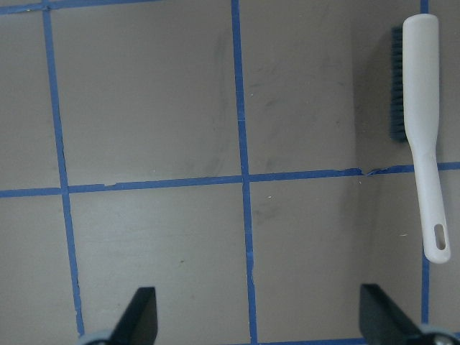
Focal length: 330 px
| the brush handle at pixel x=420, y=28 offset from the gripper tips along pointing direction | 22.6 centimeters |
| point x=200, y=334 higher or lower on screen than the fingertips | Lower |
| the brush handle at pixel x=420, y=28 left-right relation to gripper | Right |
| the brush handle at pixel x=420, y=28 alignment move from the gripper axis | Right by 19.8 centimeters; up by 19.9 centimeters |
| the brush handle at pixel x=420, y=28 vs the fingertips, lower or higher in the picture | Higher |
